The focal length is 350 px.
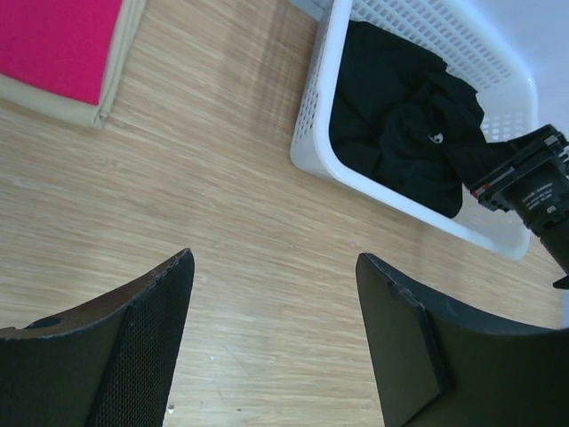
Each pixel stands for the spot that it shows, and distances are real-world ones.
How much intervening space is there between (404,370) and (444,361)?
25 millimetres

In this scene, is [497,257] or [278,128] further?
[497,257]

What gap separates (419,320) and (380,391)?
0.05 metres

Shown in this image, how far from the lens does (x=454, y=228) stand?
0.35 meters

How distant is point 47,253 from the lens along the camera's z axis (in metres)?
0.26

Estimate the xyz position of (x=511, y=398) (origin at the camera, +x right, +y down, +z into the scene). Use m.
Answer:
(0.037, 0.030, 0.056)

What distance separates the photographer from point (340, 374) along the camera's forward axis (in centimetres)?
39.3

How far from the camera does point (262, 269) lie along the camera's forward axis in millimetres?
351

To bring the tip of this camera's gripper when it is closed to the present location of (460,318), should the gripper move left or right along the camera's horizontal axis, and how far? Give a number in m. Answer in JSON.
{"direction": "right", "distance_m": 0.042}

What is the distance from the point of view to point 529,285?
64.1 centimetres

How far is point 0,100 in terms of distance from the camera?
24.7 centimetres

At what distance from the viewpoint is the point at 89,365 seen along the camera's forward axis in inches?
2.59

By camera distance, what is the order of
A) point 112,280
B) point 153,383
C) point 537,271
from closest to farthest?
1. point 153,383
2. point 112,280
3. point 537,271

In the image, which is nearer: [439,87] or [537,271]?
[439,87]

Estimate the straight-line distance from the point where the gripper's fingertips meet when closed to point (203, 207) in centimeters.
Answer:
18.9

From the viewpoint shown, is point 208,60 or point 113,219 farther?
point 208,60

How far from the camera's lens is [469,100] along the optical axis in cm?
46.9

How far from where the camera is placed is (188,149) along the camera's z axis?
319mm

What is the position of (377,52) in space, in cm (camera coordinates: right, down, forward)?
(11.1, -19.6, 41.9)

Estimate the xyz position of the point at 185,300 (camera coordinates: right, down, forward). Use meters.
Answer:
(-0.038, 0.032, 0.133)

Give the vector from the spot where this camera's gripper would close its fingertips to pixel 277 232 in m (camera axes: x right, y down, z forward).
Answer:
(-0.004, 0.000, 0.213)

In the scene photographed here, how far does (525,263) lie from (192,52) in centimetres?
66.6

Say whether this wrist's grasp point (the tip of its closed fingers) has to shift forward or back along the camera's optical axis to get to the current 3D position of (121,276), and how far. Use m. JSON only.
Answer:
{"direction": "forward", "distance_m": 0.132}

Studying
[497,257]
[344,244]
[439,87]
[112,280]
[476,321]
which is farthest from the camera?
[497,257]

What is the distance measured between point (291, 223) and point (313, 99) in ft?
0.42

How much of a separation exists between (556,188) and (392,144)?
6.38 inches

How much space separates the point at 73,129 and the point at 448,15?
16.16 inches
